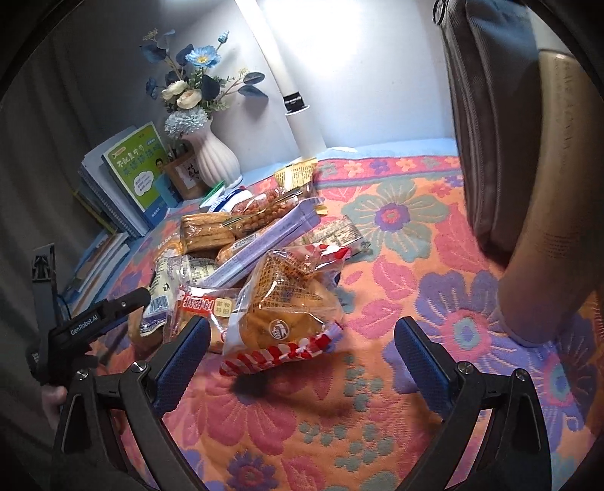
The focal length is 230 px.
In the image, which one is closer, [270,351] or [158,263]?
[270,351]

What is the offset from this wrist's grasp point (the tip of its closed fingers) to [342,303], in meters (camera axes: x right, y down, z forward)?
(0.034, 0.005, 0.055)

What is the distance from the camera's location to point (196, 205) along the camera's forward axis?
18.27 inches

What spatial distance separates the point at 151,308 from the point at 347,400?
20.1 centimetres

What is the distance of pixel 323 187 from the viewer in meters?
0.310

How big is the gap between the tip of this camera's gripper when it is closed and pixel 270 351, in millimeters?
30

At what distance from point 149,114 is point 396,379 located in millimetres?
771

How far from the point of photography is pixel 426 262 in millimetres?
177

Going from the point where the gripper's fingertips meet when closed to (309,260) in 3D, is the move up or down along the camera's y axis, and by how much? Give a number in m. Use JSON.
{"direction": "up", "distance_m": 0.030}

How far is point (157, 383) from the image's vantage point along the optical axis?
0.202ft

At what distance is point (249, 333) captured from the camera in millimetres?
133

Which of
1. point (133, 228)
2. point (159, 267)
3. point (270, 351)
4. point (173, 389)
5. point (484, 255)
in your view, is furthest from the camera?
point (133, 228)

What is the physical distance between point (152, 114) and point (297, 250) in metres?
0.641

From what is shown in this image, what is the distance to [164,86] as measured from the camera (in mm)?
375

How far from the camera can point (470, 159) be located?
130mm

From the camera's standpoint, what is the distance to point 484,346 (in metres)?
0.108

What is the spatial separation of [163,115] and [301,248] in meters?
0.604

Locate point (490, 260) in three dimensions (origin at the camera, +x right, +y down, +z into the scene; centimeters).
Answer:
(16.2, 0.7, 14.8)

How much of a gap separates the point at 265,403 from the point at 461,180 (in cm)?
31.5

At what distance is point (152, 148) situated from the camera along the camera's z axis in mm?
505

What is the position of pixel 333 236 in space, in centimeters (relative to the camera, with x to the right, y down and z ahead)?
(3.3, -1.5, 22.0)

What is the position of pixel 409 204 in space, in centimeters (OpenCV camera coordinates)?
(12.1, -5.3, 23.3)

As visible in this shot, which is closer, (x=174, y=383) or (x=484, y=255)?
(x=174, y=383)

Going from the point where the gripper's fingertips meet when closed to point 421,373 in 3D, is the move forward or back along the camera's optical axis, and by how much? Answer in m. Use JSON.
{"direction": "back", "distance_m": 0.050}

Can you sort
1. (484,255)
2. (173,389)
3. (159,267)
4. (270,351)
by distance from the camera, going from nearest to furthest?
(173,389) < (270,351) < (484,255) < (159,267)

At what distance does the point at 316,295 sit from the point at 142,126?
656 millimetres

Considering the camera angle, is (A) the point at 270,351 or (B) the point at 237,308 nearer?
(A) the point at 270,351
